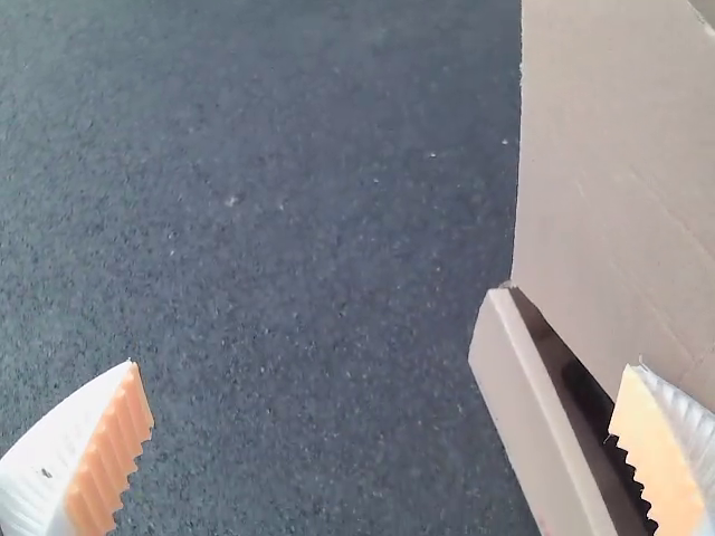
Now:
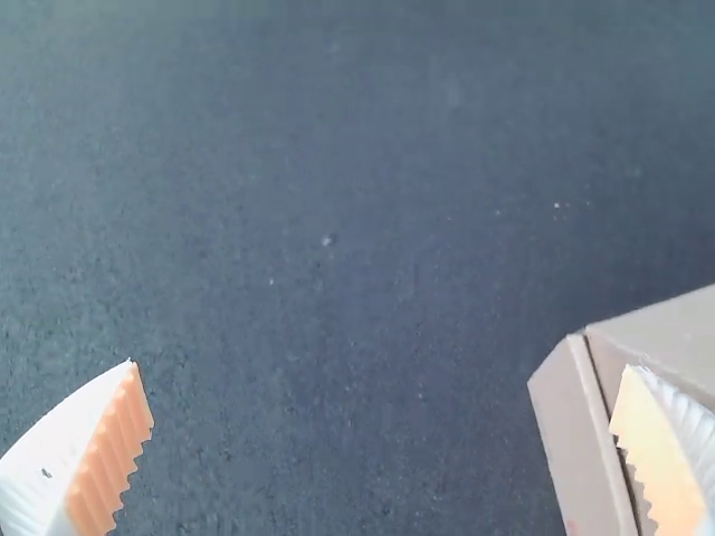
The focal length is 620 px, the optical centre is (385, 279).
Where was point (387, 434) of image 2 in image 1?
[315, 433]
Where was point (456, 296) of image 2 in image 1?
[383, 265]
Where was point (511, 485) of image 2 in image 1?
[464, 483]
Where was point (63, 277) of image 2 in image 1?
out of view
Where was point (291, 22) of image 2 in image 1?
out of view
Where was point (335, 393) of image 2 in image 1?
[253, 389]
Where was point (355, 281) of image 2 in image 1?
[267, 258]
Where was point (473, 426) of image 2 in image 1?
[414, 416]
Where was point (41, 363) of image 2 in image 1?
out of view
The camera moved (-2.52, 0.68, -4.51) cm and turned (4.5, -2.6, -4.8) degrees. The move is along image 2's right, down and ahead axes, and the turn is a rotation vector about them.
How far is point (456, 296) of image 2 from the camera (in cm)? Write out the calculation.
Same point in image 1: (383, 265)
Lens distortion: small
With the camera's turn undone = (383, 265) rotated by (-4.5, 2.6, 4.8) degrees = (410, 315)
Parallax in x = 410 - 456 = -46 px
Pixels from centre = 410 - 385 = 25 px
Depth = (focal length × move right - pixels from centre × move ahead) / parallax = (620 × (-2.52) - 25 × (-4.51)) / (-46) = (-1562.4 - (-112.75)) / (-46) = -1449.65 / (-46) = 31.5 cm
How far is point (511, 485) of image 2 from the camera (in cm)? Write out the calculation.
Same point in image 1: (464, 483)
Lens distortion: too large to triangulate
Estimated depth ≈ 27.9 cm
